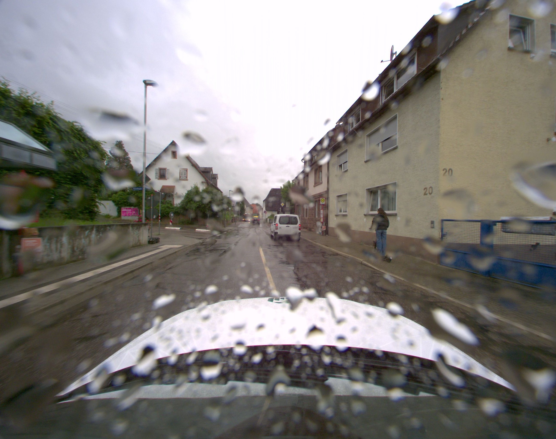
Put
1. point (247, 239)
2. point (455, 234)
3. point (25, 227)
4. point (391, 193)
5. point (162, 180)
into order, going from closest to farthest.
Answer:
point (25, 227), point (455, 234), point (391, 193), point (247, 239), point (162, 180)

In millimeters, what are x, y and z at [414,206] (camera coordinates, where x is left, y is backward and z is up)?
(-5051, -7913, 445)

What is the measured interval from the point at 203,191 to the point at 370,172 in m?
21.8

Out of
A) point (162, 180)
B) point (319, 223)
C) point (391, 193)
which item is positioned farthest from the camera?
point (162, 180)

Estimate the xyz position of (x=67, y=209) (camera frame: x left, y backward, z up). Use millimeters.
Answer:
(8508, -8258, 351)

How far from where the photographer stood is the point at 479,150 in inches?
281

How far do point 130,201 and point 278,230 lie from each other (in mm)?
22929

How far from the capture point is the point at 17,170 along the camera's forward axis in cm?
421

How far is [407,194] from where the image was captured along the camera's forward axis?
8246 mm

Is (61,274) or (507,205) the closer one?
(61,274)

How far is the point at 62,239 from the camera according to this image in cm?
584

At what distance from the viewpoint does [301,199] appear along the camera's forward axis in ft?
83.1

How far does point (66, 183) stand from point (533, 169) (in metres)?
17.4

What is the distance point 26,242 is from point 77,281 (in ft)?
5.42

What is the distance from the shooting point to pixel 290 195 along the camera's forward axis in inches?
1951

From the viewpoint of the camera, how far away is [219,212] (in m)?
27.4

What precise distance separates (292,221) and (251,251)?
5.09 m

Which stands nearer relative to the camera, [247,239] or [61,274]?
[61,274]

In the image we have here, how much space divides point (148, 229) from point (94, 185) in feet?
9.44

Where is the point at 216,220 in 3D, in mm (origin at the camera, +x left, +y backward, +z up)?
(8937, -28589, -303)

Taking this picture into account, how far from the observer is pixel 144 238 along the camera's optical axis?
33.1 feet

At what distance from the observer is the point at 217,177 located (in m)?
37.5

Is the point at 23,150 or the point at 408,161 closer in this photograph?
the point at 23,150
